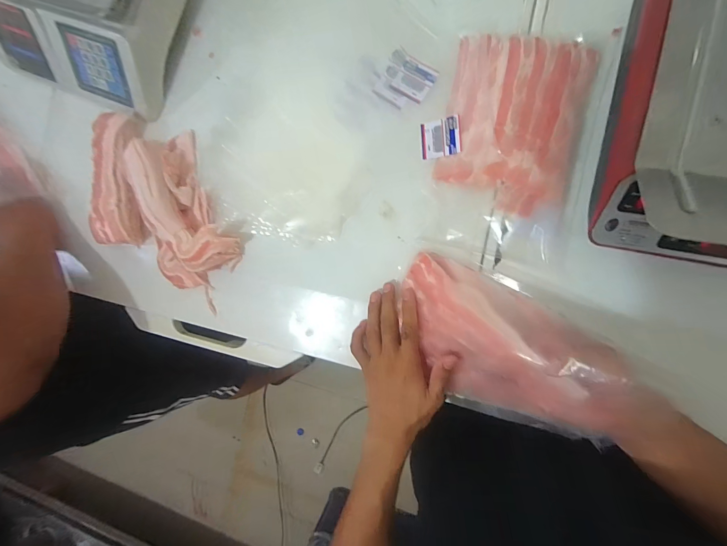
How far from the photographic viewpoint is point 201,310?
19.78 inches

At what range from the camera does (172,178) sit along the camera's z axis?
476 millimetres

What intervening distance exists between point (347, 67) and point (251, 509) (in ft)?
5.763

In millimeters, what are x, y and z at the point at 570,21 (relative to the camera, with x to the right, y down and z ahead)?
(265, -323, 411)

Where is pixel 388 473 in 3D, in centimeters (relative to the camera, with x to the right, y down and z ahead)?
(3.0, 24.2, 38.6)

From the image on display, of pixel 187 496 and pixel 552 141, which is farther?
pixel 187 496

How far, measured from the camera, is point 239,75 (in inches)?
19.19

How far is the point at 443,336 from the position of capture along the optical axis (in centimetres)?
39.0

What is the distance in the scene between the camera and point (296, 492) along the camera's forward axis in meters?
1.500

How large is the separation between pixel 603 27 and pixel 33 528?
101.43 inches

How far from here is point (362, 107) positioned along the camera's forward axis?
452 mm

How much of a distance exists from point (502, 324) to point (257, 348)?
0.353m

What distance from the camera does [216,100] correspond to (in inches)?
19.19

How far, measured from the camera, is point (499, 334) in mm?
355

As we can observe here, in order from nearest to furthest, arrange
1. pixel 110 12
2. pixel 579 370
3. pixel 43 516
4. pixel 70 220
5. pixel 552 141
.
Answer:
pixel 579 370
pixel 552 141
pixel 110 12
pixel 70 220
pixel 43 516

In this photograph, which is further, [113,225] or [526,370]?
[113,225]

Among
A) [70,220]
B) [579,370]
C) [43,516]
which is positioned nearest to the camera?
[579,370]

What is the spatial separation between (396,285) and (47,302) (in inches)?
22.21

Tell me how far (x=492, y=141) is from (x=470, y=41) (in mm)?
145

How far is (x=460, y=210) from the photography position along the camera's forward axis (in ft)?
1.395

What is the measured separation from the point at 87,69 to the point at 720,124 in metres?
0.801

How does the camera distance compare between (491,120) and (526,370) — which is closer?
(526,370)

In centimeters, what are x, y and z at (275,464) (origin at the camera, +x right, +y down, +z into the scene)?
(-41.4, 89.7, 150.3)
